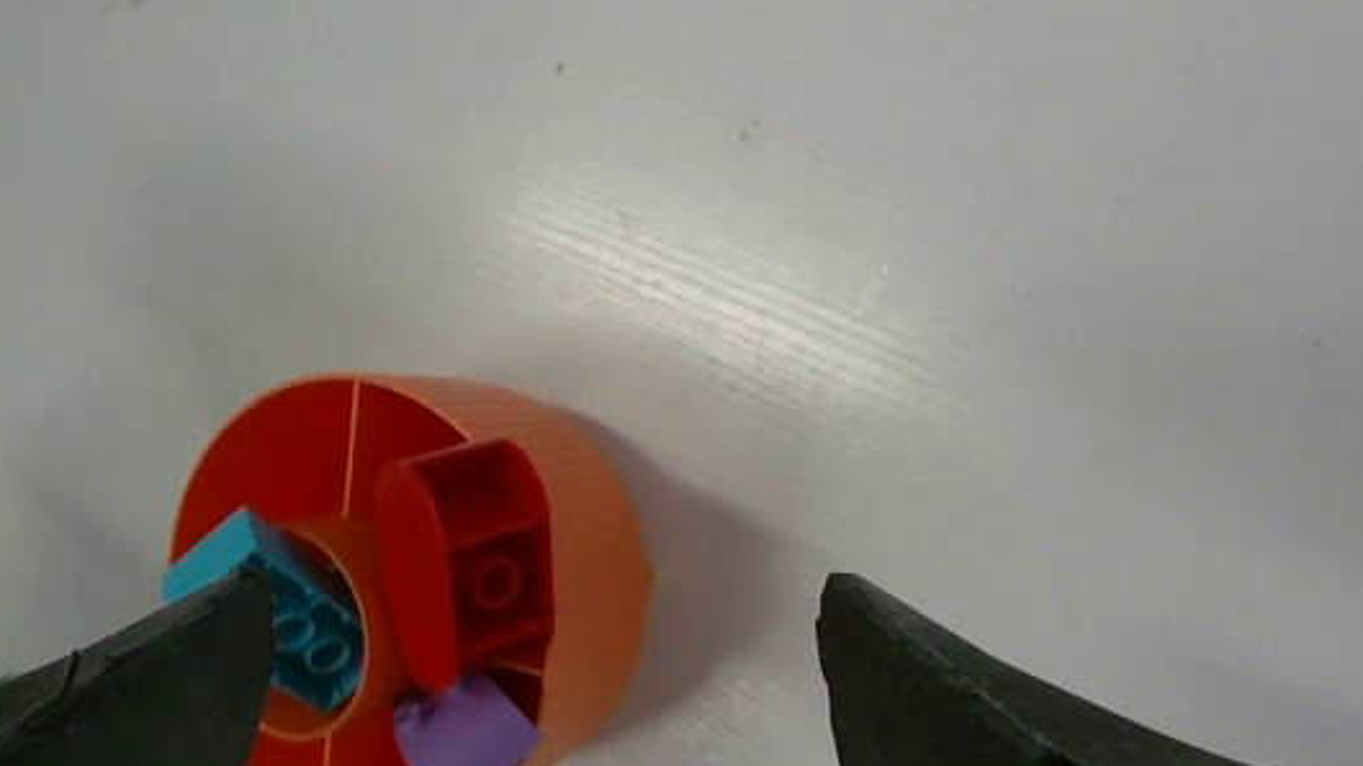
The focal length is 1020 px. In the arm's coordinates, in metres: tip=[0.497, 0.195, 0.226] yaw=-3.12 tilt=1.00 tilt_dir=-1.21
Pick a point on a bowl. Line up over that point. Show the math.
Bowl: pixel (610, 548)
Spot straight below the gripper: (858, 547)
Error right in the picture ≈ -0.067 m
Error up in the picture ≈ -0.001 m
Picture right, in the arm's axes = (cos(yaw), sin(yaw)) = (cos(-3.12), sin(-3.12)) = (-1.000, -0.022)
Picture up, in the arm's axes = (-sin(yaw), cos(yaw)) = (0.022, -1.000)
Move = error right * picture right + error up * picture up = -0.067 * (-1.000, -0.022) + (-0.001) * (0.022, -1.000) = (0.067, 0.002) m
New position = tip + move = (0.497, 0.195) + (0.067, 0.002) = (0.564, 0.197) m
Distance to move = sqrt(0.067^2 + 0.002^2) = 0.067 m
Lined up before moving (within 0.02 m)? 0.067 >= 0.02, so no
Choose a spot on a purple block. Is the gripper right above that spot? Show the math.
Purple block: pixel (466, 741)
Spot straight below the gripper: (858, 547)
Error right in the picture ≈ -0.079 m
Error up in the picture ≈ -0.050 m
Picture right, in the arm's axes = (cos(yaw), sin(yaw)) = (cos(-3.12), sin(-3.12)) = (-1.000, -0.022)
Picture up, in the arm's axes = (-sin(yaw), cos(yaw)) = (0.022, -1.000)
Move = error right * picture right + error up * picture up = -0.079 * (-1.000, -0.022) + (-0.050) * (0.022, -1.000) = (0.078, 0.052) m
New position = tip + move = (0.497, 0.195) + (0.078, 0.052) = (0.575, 0.247) m
Distance to move = sqrt(0.078^2 + 0.052^2) = 0.094 m
Lined up (within 0.02 m)? 0.094 >= 0.02, so no
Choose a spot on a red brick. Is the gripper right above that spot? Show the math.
Red brick: pixel (482, 571)
Spot straight below the gripper: (858, 547)
Error right in the picture ≈ -0.066 m
Error up in the picture ≈ -0.004 m
Picture right, in the arm's axes = (cos(yaw), sin(yaw)) = (cos(-3.12), sin(-3.12)) = (-1.000, -0.022)
Picture up, in the arm's axes = (-sin(yaw), cos(yaw)) = (0.022, -1.000)
Move = error right * picture right + error up * picture up = -0.066 * (-1.000, -0.022) + (-0.004) * (0.022, -1.000) = (0.066, 0.005) m
New position = tip + move = (0.497, 0.195) + (0.066, 0.005) = (0.563, 0.200) m
Distance to move = sqrt(0.066^2 + 0.005^2) = 0.066 m
Lined up (within 0.02 m)? 0.066 >= 0.02, so no
